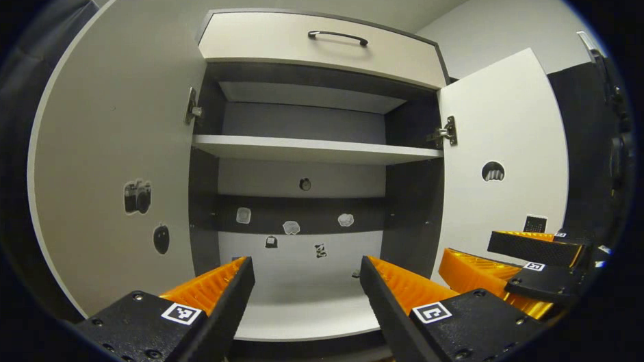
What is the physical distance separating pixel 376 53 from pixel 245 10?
269mm

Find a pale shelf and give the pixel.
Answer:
(313, 150)

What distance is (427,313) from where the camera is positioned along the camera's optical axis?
2.79 inches

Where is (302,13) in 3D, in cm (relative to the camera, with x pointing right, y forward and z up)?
(-3.0, 29.3, 35.2)

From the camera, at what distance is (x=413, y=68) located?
1.085ft

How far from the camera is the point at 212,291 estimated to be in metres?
0.10

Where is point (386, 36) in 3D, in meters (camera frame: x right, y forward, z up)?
(0.132, 0.323, 0.311)

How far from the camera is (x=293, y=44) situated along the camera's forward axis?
28.8cm

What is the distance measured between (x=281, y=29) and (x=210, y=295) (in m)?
0.41

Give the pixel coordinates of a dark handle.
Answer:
(363, 42)

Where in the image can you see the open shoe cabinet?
[308, 187]

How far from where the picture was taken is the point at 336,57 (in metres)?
0.30

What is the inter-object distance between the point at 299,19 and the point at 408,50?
21.9cm

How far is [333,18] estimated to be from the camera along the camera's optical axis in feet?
1.00

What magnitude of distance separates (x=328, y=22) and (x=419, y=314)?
17.92 inches

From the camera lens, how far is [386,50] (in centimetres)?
32.1

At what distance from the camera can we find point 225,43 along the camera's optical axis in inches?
10.56
